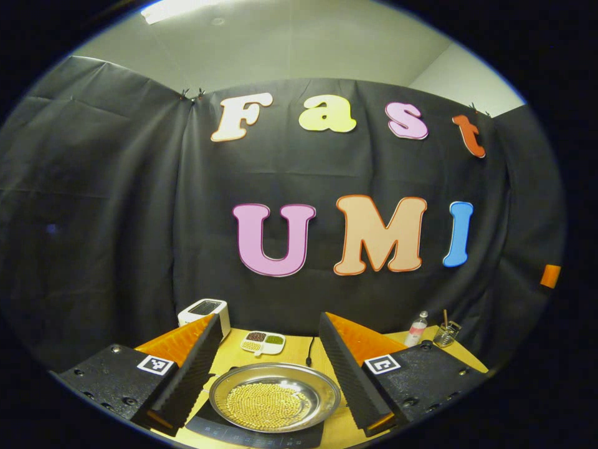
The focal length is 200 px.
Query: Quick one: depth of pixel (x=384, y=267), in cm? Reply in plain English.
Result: Roughly 77.2 cm from the viewpoint.
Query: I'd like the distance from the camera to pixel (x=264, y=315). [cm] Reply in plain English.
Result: Depth: 79.8 cm.
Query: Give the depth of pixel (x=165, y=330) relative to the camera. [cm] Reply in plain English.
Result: Close to 68.4 cm.
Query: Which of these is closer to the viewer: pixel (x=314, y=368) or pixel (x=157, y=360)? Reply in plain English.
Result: Pixel (x=157, y=360).
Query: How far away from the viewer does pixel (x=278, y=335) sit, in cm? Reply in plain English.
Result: The depth is 70.7 cm.
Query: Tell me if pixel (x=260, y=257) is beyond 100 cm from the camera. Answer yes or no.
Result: no
